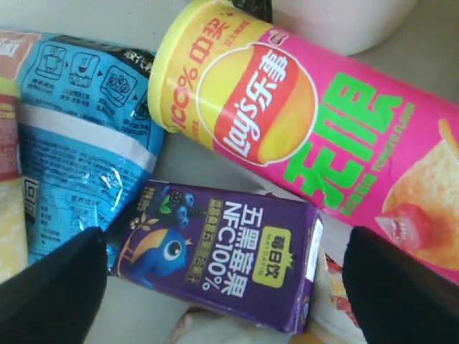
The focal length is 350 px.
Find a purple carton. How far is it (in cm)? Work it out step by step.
Position in the image: (216, 261)
Endpoints: (202, 305), (222, 190)
Apparent size = √((222 − 202)² + (305 − 190)²) = 117 px
Physical size ≈ 4.9 cm
Distance = focal length × physical size / apparent size = 350 × 4.9 / 117 = 14.7 cm
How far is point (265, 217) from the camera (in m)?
0.145
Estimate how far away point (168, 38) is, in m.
0.150
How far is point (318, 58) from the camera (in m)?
0.139
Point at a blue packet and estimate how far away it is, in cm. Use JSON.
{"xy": [79, 137], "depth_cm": 17.2}
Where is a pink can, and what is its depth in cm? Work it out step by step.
Position in the image: (323, 137)
Endpoints: (294, 192), (362, 64)
Apparent size = √((362 − 294)² + (192 − 64)²) = 145 px
Physical size ≈ 5.7 cm
Distance = focal length × physical size / apparent size = 350 × 5.7 / 145 = 13.8 cm
